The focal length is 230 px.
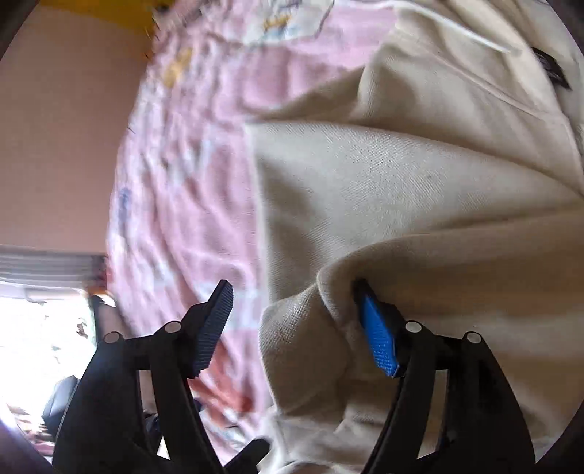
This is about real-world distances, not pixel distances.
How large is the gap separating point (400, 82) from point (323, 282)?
14.3 centimetres

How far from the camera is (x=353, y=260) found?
108mm

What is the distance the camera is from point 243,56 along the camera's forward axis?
22.9cm

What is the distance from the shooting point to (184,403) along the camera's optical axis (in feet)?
0.137

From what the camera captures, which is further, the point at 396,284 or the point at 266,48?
the point at 266,48

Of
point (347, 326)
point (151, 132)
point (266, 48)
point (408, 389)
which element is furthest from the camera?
point (151, 132)

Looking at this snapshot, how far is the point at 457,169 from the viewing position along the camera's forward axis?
0.314 feet

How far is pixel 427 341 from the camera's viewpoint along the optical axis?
0.213 feet

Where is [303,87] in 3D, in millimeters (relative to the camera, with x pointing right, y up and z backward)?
(9, 132, -184)

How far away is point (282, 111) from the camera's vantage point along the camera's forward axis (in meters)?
0.170

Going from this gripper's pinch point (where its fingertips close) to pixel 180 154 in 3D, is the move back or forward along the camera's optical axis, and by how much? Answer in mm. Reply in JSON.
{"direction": "forward", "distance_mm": 149}

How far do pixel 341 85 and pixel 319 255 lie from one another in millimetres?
134

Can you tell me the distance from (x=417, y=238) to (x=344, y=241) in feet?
0.177

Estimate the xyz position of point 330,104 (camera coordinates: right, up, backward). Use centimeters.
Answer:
(2.9, 9.5, -15.6)

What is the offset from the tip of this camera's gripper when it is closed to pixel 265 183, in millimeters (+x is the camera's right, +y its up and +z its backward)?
(-23, 70, -41)

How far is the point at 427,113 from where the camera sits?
116 millimetres

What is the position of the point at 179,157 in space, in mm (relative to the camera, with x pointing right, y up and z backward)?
(-162, 97, -279)

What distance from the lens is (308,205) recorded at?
0.517ft

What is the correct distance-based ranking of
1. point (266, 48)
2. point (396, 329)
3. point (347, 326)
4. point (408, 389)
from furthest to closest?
point (266, 48), point (347, 326), point (396, 329), point (408, 389)

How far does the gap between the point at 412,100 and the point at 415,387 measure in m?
0.160

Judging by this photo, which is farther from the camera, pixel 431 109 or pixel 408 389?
pixel 431 109

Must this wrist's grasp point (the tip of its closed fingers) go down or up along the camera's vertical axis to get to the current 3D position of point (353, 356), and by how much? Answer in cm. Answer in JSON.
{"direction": "down", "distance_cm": 3.8}

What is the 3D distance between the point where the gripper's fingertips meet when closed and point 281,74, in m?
0.207

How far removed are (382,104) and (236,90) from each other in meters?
0.182

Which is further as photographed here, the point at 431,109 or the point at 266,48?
the point at 266,48

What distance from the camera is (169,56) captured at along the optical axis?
38.9cm

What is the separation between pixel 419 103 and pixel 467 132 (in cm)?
3.9
